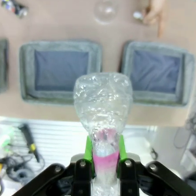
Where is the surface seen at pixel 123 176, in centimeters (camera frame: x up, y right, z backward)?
(-5.0, 1.7, -9.4)

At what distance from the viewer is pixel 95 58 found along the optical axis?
0.572 m

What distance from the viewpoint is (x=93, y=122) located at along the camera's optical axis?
0.120 metres

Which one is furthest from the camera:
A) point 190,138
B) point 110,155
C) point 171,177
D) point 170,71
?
point 190,138

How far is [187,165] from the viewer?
72.39 inches

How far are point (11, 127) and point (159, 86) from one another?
0.789 m

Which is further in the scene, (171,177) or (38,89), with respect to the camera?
(38,89)

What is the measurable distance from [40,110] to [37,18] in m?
0.372

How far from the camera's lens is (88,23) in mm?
551

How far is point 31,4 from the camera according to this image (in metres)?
0.508

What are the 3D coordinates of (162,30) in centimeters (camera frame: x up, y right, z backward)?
(21.4, 20.3, -45.3)

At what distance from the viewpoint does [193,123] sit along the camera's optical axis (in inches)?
68.69

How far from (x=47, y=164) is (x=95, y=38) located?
0.787 metres

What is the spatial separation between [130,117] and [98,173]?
1.894 feet

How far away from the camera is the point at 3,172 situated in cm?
92.3

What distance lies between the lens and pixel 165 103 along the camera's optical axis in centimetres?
60.6

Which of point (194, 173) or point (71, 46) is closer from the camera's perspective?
point (71, 46)
